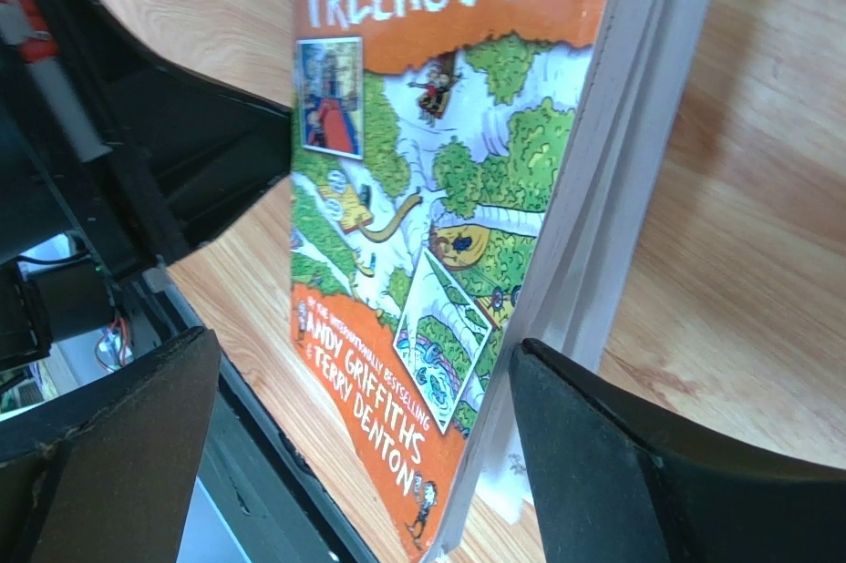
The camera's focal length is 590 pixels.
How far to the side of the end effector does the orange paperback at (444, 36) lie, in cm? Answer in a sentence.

Seen from the wrist camera, the orange paperback at (444, 36) is offset from the fingertips by 2.0 cm to the right.

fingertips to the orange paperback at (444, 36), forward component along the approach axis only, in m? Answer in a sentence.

The approach depth from the fingertips to the orange paperback at (444, 36) is about 0.053 m.

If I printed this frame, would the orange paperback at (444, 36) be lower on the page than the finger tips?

No.

